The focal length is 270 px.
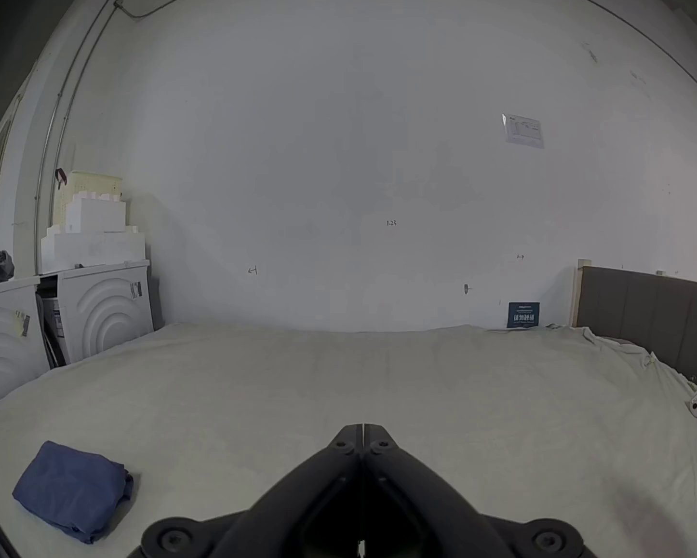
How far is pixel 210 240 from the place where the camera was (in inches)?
49.74

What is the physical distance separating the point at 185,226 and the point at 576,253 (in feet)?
6.586

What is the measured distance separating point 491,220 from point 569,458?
103.5 centimetres

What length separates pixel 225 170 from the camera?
1.219 m

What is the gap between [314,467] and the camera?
0.074 metres

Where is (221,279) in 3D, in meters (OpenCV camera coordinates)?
(-0.632, -0.008, 1.273)

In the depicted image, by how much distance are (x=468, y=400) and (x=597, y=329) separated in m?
0.827

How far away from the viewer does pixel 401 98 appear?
43.17 inches

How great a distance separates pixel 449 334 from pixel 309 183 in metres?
0.882

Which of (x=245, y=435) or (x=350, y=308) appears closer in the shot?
(x=245, y=435)

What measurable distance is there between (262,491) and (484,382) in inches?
22.10

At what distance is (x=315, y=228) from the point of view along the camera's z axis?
119.8 centimetres

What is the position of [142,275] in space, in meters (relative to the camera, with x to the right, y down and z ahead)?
(-1.056, -0.048, 1.153)

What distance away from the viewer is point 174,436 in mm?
385

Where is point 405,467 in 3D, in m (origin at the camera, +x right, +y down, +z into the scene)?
(0.018, 0.059, 0.071)

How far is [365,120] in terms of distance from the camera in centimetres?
112.6

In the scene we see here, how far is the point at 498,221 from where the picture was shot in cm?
110.4

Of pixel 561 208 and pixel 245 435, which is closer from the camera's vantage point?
pixel 245 435

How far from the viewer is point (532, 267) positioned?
3.607 feet

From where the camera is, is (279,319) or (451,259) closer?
(451,259)

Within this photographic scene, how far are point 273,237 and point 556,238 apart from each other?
4.432 ft
